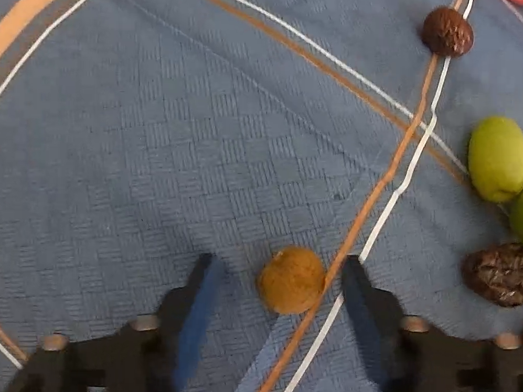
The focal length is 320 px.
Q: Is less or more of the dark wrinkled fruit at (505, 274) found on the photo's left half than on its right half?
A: less
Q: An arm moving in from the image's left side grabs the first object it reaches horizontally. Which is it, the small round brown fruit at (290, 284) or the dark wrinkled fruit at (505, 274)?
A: the small round brown fruit
